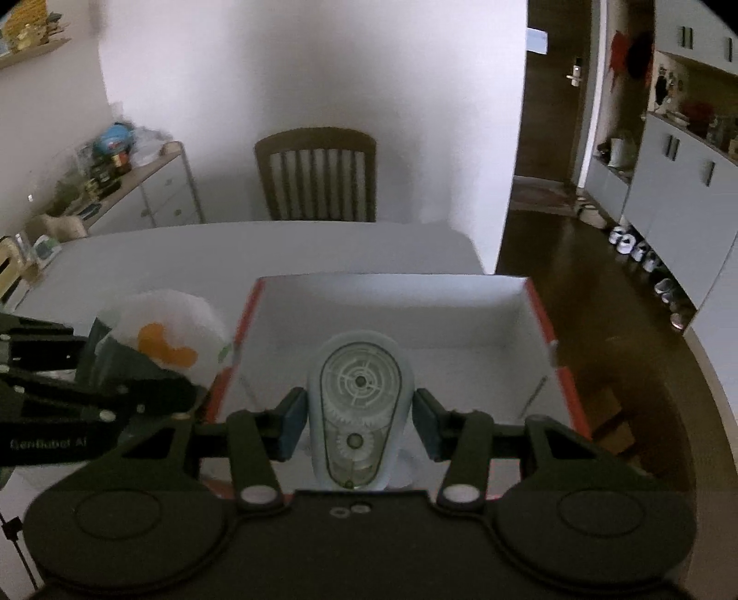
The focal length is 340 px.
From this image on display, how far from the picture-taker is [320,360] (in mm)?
148

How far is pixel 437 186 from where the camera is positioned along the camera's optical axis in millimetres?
1218

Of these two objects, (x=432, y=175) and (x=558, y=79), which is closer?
(x=432, y=175)

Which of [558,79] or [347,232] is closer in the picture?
[347,232]

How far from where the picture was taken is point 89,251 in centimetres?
66.2

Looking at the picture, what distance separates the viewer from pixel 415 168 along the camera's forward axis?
117.5 centimetres

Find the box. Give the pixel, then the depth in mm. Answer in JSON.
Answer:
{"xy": [480, 314], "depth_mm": 362}

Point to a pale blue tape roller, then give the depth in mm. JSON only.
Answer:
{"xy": [360, 406], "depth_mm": 142}

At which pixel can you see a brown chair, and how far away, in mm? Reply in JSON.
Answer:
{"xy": [318, 176], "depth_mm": 1210}

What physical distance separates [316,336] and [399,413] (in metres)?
0.267

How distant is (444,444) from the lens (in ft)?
0.327

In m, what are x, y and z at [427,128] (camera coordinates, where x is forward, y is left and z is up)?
(1.061, -0.227, 0.659)

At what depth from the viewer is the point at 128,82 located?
3.002 feet

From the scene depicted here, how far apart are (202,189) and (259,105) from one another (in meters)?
0.458

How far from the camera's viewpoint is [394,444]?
0.138m

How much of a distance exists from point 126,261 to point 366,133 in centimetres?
89.0

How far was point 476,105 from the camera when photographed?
97.1cm

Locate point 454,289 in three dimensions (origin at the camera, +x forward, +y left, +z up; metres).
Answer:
(0.341, -0.093, 0.028)

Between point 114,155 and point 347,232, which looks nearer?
point 347,232

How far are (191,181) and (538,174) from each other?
2687mm
